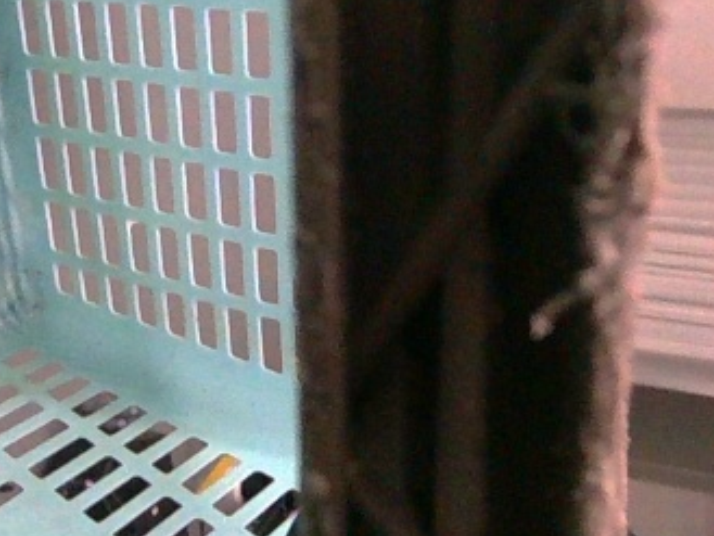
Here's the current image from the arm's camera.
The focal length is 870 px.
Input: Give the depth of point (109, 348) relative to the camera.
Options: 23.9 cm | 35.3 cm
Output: 35.3 cm
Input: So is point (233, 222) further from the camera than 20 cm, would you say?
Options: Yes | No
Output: Yes
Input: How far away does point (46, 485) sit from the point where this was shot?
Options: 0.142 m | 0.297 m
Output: 0.297 m
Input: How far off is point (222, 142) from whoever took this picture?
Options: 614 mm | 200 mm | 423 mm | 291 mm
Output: 291 mm
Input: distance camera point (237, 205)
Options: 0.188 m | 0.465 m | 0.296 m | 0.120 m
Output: 0.296 m
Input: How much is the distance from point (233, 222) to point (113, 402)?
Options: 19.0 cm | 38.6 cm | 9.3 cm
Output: 9.3 cm
